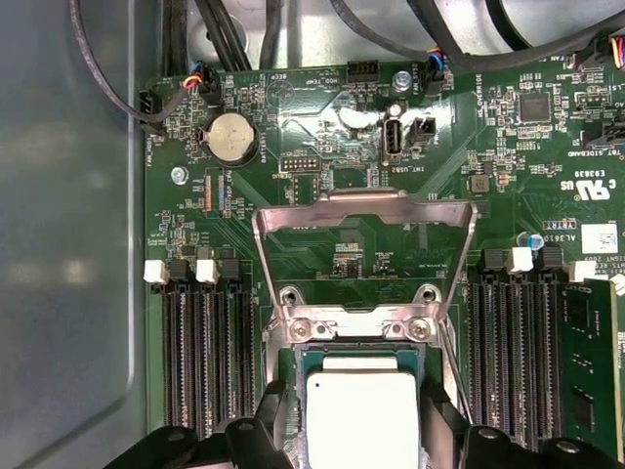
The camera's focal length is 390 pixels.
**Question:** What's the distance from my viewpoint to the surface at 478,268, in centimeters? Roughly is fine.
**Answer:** 14 cm.

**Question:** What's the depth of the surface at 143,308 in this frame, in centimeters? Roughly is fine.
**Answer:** 16 cm.

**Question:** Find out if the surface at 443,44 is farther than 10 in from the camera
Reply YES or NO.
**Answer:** NO.

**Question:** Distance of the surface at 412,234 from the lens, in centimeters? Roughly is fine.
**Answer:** 16 cm.

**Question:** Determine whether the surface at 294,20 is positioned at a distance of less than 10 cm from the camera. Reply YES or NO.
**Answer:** NO.

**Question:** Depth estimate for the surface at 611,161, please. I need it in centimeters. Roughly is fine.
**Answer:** 15 cm.

